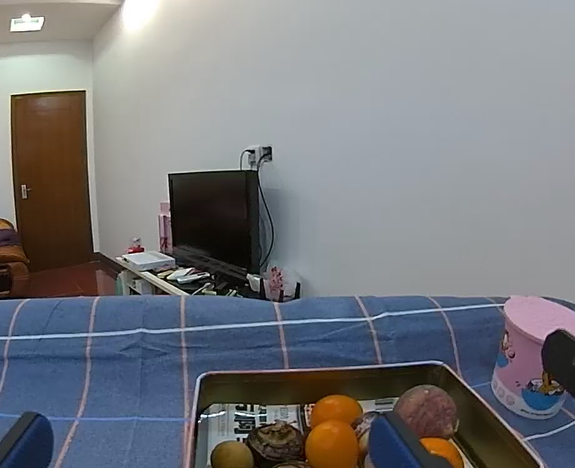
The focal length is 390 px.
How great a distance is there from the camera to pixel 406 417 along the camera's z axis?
228mm

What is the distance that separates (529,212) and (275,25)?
1307 mm

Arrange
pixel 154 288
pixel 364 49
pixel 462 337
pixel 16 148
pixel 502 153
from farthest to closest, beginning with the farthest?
pixel 16 148 → pixel 154 288 → pixel 364 49 → pixel 502 153 → pixel 462 337

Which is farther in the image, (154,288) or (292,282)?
(154,288)

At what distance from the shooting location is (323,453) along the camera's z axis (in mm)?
205

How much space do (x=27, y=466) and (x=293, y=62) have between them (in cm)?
168.6

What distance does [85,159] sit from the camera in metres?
3.928

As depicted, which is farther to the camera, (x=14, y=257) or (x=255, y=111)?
(x=14, y=257)

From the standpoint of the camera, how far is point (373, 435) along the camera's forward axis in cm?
10.2

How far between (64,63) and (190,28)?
2533mm

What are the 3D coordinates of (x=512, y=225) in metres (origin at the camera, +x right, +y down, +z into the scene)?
(0.640, -0.055, 0.951)

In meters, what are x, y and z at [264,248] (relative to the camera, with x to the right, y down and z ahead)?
(-0.106, 0.066, 1.759)

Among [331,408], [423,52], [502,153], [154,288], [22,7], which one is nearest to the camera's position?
[331,408]

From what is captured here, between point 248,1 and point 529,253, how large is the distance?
1663 mm

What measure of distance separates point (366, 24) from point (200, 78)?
1.181m

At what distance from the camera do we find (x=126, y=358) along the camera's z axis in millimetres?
300

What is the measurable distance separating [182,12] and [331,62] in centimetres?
141.2

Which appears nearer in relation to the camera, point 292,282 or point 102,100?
point 292,282

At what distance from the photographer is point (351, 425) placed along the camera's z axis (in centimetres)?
22.9

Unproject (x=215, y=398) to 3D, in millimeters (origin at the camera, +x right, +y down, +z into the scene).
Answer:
(-51, 123, 263)

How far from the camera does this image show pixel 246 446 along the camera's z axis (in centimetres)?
21.0

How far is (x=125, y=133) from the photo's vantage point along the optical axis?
10.145 ft

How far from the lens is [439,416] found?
0.731 feet
